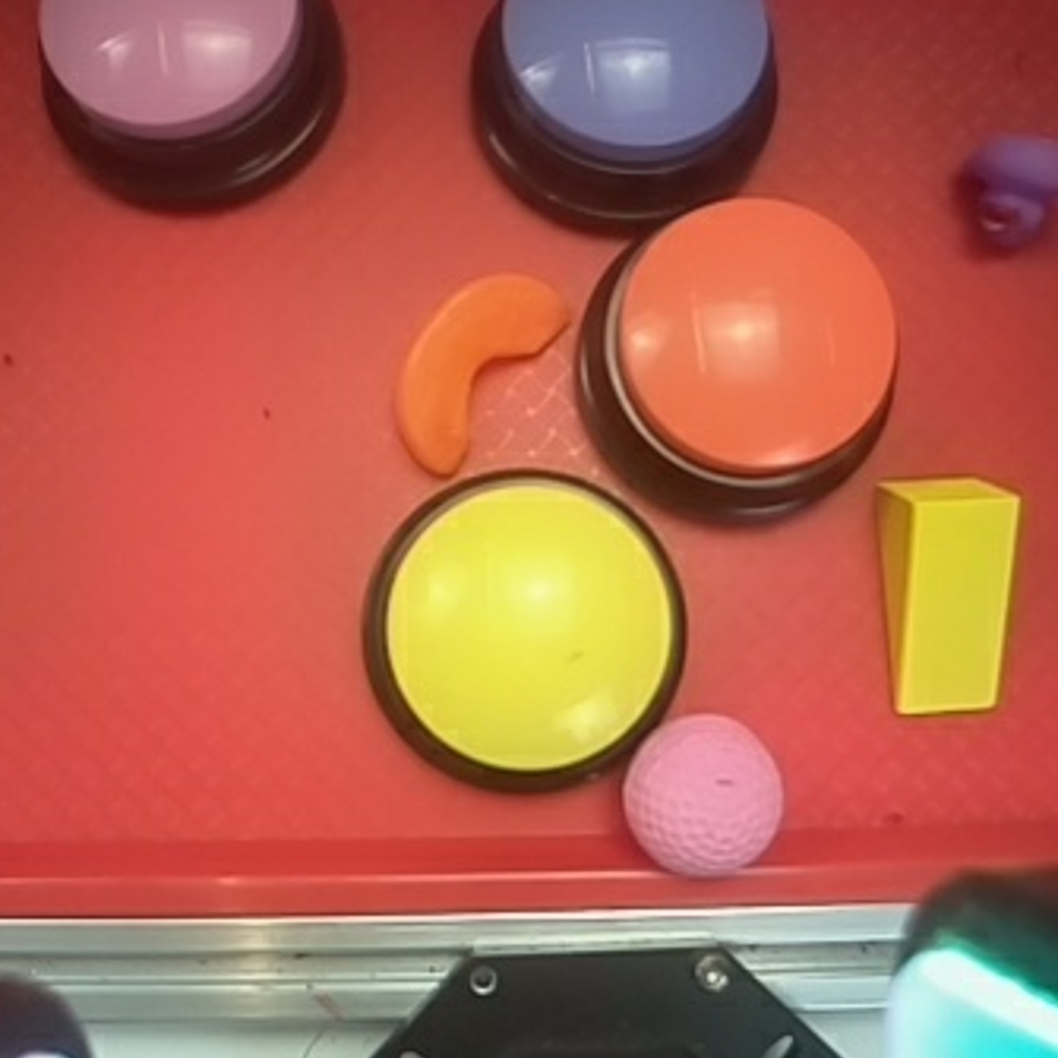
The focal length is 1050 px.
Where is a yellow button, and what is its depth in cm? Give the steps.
Location: (529, 614)
Endpoints: (371, 630), (680, 630)
Size in the image = 680 - 371 = 309 px
True size ≈ 7.9 cm
Depth = focal length × true size / size in the image = 1050 × 7.9 / 309 = 26.8 cm
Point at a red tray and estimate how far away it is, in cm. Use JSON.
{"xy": [112, 481], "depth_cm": 29.9}
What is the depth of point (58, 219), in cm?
30.1
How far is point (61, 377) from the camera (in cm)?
30.0
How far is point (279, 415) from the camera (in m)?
0.299
